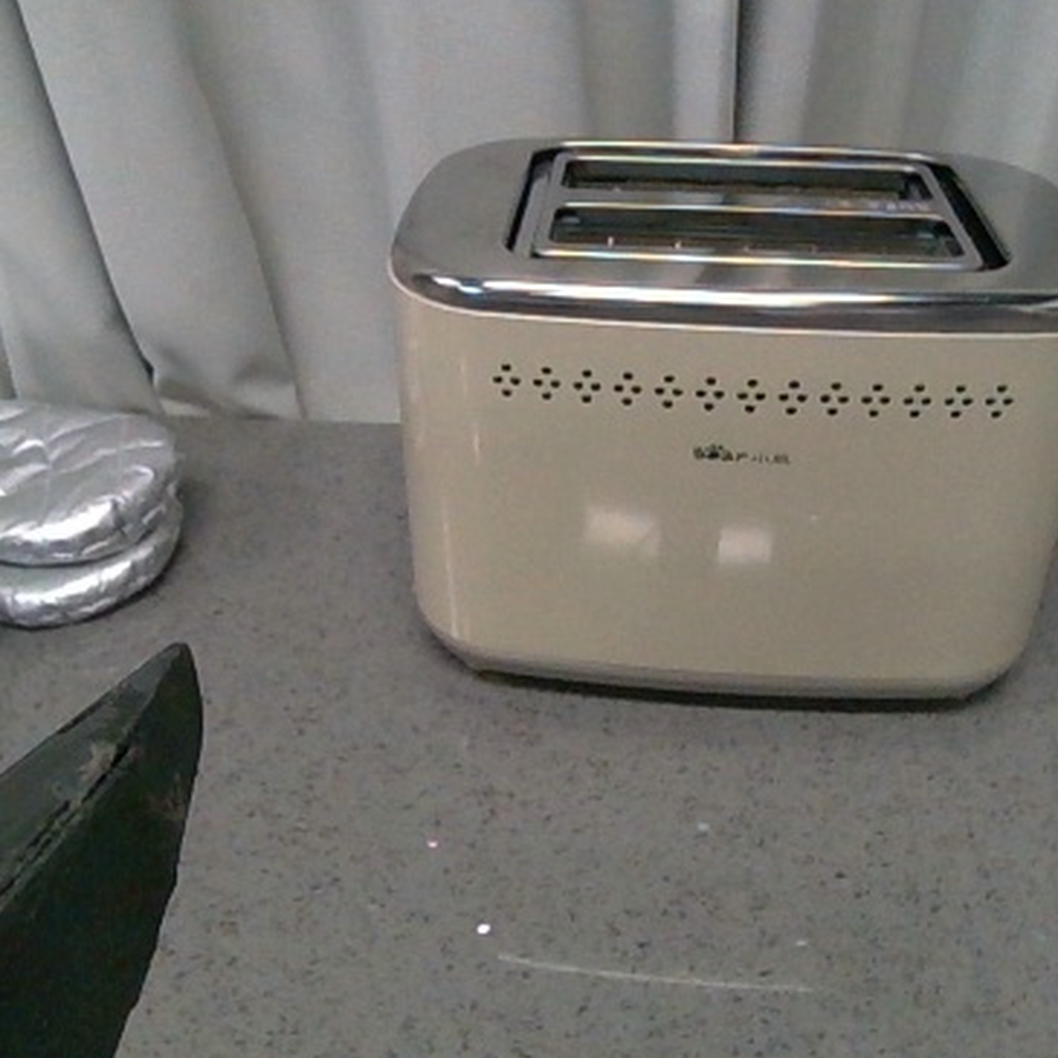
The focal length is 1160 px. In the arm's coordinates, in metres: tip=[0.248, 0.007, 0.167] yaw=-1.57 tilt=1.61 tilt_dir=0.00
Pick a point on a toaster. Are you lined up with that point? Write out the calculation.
Toaster: at (757, 436)
Where the gripper would land if lowered straight down: below the picture
Offset right in the picture ≈ 0.056 m
Offset up in the picture ≈ 0.262 m
Picture right, in the arm's axes = (cos(yaw), sin(yaw)) = (cos(-1.57), sin(-1.57)) = (0.001, -1.000)
Picture up, in the arm's axes = (-sin(yaw), cos(yaw)) = (1.000, 0.001)
Move = offset right × picture right + offset up × picture up = 0.056 × (0.001, -1.000) + 0.262 × (1.000, 0.001) = (0.262, -0.056) m
New position = tip + move = (0.248, 0.007) + (0.262, -0.056) = (0.510, -0.049) m
Length of the move = √(0.262² + (-0.056)²) = 0.268 m
Lined up (within 0.02 m)? 0.268 ≥ 0.02, so no
